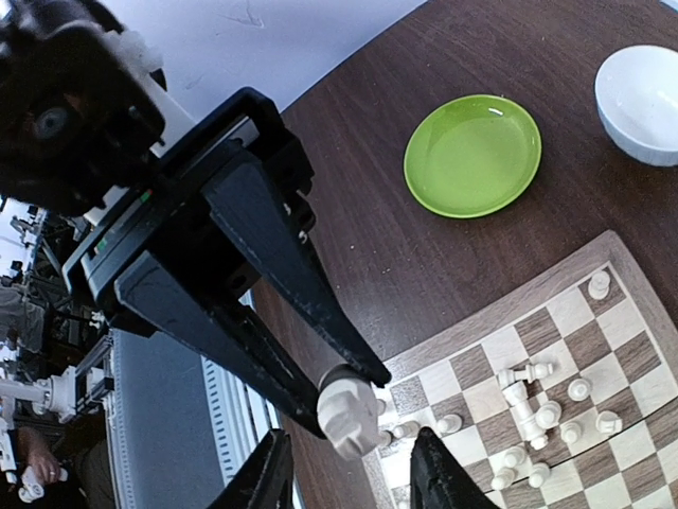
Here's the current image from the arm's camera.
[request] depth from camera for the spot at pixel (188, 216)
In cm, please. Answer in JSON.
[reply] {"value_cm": 10.7}
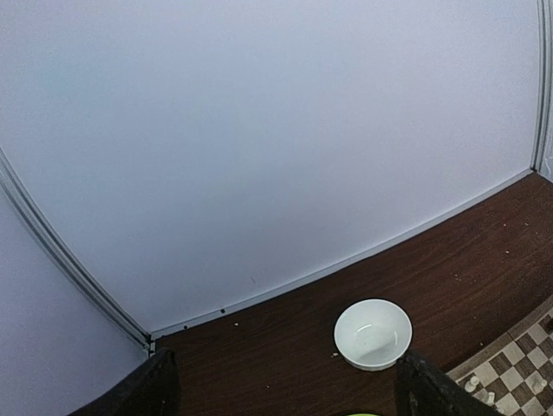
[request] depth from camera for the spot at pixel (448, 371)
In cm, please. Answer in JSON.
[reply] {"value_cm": 35.2}
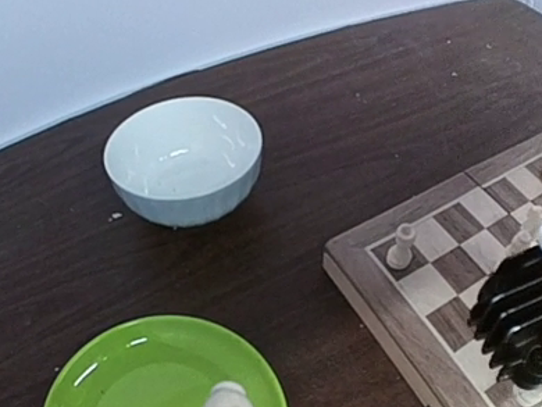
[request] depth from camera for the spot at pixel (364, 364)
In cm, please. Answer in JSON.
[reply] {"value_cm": 28.6}
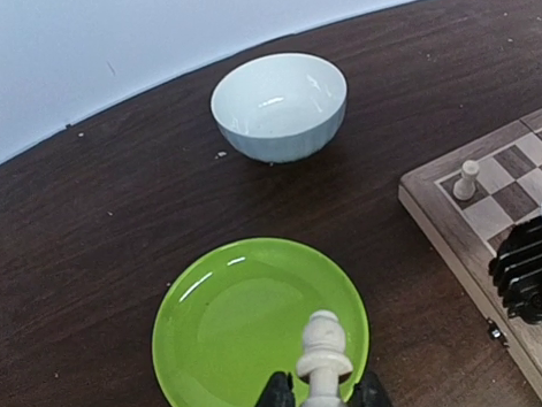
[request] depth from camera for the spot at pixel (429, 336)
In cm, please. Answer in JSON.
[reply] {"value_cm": 24.2}
